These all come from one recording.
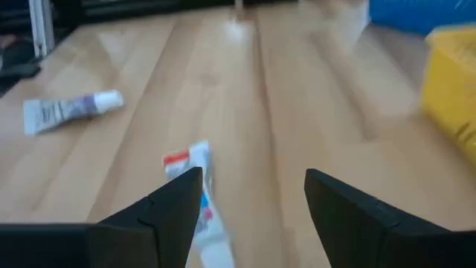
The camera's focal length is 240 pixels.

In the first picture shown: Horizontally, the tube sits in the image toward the left.
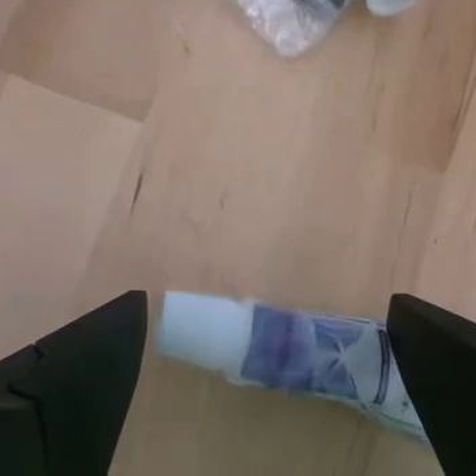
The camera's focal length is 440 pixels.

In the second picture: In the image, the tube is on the right.
